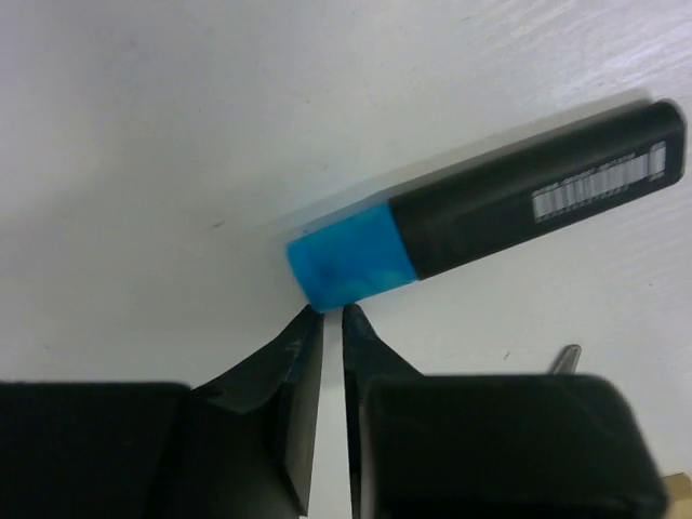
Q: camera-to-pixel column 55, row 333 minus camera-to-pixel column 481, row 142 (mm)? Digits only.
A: 48
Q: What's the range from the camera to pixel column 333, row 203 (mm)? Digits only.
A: 125
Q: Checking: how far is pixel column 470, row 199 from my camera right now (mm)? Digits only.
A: 111
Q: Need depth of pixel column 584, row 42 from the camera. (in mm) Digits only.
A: 98
